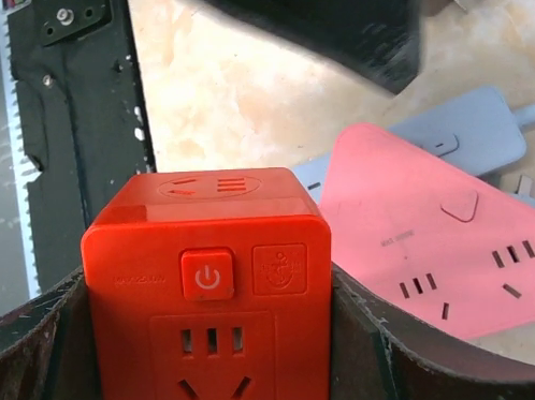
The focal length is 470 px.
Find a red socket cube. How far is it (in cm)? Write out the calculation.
Location: (206, 296)
Edges: (92, 306), (330, 295)
Apparent size = √((330 − 92)² + (306 − 295)²) = 238 px
Actual size ≈ 5.7 cm
Depth = focal length × actual size / apparent size = 470 × 5.7 / 238 = 11.3 cm
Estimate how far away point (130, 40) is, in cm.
36.7
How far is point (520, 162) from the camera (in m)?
0.259
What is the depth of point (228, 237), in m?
0.107
